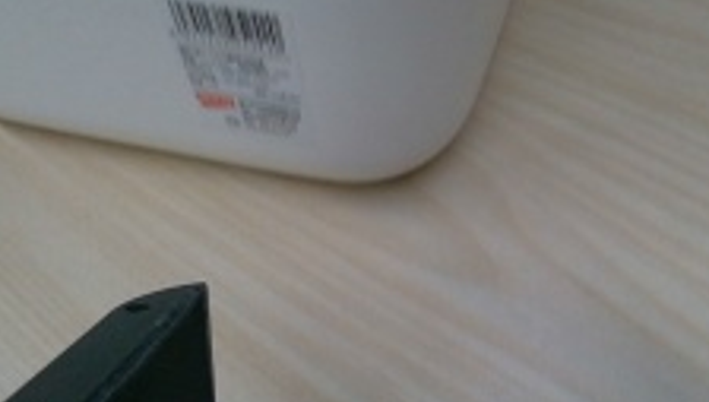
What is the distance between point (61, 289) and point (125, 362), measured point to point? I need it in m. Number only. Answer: 0.123
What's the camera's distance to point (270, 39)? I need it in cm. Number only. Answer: 14.8
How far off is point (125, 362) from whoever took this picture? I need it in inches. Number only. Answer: 3.0
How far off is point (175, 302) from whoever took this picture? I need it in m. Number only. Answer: 0.089
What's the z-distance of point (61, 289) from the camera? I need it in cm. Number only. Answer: 18.7
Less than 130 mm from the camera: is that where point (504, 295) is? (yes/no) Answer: No
